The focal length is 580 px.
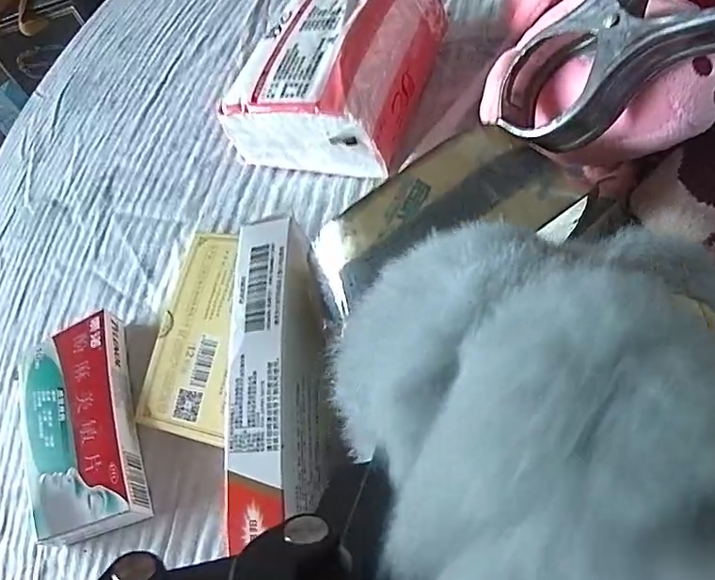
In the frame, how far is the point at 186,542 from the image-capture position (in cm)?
23.4

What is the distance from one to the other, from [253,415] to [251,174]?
16.7 cm

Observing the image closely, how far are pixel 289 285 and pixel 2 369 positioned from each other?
0.239m

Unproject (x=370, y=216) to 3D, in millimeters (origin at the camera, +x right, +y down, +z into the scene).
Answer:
(4, -25, 197)

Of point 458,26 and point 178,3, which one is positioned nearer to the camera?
point 458,26

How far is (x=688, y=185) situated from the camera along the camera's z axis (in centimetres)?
19.8

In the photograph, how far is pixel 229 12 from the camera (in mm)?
413

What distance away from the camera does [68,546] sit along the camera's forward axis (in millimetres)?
251

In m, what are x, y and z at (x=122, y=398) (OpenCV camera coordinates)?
(-0.118, 0.052, 0.267)

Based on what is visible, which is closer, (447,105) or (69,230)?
(447,105)

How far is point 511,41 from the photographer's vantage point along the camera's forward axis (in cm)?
27.9

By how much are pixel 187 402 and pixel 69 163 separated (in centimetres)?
24.1

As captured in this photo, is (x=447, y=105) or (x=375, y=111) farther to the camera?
(x=447, y=105)

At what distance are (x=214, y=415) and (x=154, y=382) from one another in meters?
0.041

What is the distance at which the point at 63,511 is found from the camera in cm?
23.9

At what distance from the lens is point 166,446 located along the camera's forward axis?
0.847ft

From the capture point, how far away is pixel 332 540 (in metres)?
0.079

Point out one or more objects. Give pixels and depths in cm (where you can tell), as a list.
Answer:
- metal clip [629,54]: 16.3 cm
- fluffy grey plush toy [564,430]
